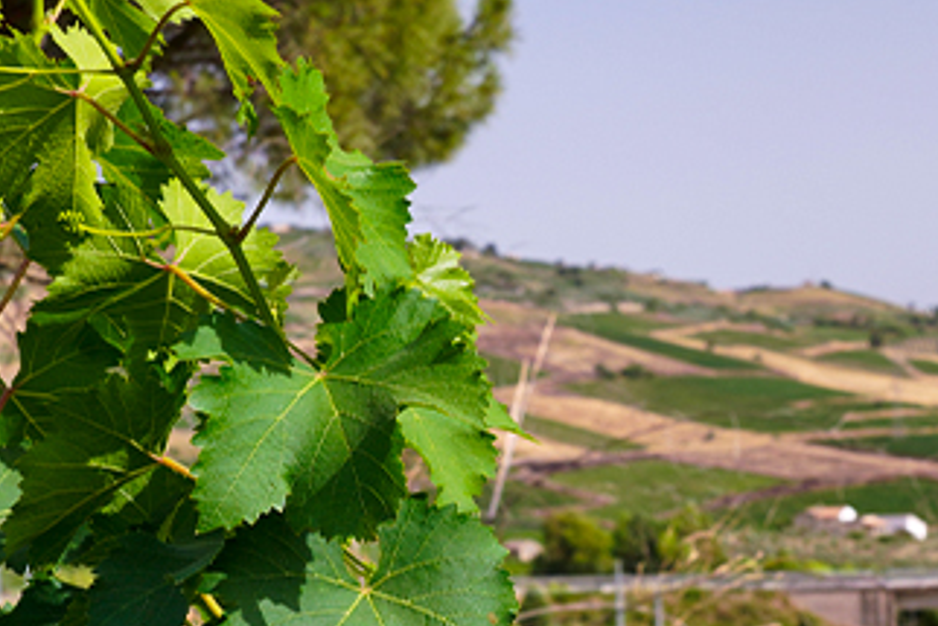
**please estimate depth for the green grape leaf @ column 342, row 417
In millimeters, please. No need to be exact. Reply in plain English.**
The green grape leaf @ column 342, row 417 sits about 929 millimeters away.

